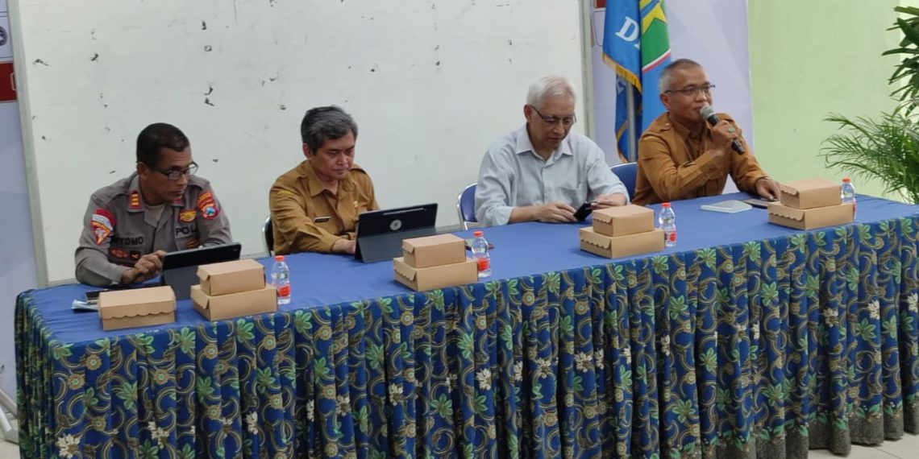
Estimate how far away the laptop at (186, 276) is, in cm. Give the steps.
Edge pixels: (161, 273), (239, 259)
Actual size ≈ 22.3 cm
Apparent size = √((239 - 161)² + (273 - 259)²) = 79 px
Focal length ≈ 980 px
Depth = focal length × actual size / apparent size = 980 × 22.3 / 79 = 276.6 cm
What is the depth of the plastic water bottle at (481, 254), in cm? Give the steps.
Edge pixels: (479, 230), (481, 278)
Actual size ≈ 13.5 cm
Apparent size = √((481 - 479)² + (278 - 230)²) = 48 px
Depth = focal length × actual size / apparent size = 980 × 13.5 / 48 = 275.6 cm
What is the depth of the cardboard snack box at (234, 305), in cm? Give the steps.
Edge pixels: (192, 303), (277, 303)
Actual size ≈ 21.3 cm
Apparent size = 277 - 192 = 85 px
Depth = focal length × actual size / apparent size = 980 × 21.3 / 85 = 245.6 cm
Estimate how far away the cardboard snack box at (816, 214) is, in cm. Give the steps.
Edge pixels: (768, 215), (854, 217)
Actual size ≈ 27.7 cm
Apparent size = √((854 - 768)² + (217 - 215)²) = 86 px
Depth = focal length × actual size / apparent size = 980 × 27.7 / 86 = 315.7 cm
